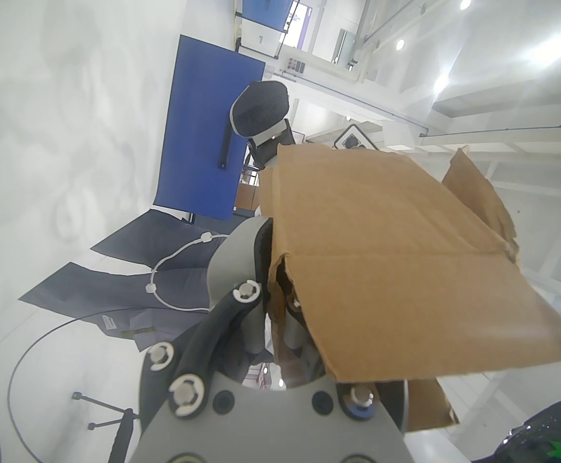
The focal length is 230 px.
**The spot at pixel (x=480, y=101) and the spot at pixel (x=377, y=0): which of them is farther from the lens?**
The spot at pixel (x=377, y=0), it's more distant.

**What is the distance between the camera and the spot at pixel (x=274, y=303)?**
Depth: 10 centimetres.

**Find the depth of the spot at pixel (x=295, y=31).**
555 centimetres.

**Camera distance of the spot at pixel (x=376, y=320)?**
Estimated at 7 centimetres.

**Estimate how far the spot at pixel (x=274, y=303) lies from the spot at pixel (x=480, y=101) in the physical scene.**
Best guess: 639 centimetres.

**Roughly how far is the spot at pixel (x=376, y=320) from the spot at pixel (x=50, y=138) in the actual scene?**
28 centimetres or so.

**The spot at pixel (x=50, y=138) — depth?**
Looks like 19 centimetres.

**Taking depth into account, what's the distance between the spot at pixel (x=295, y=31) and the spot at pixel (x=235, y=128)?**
It's about 709 centimetres.

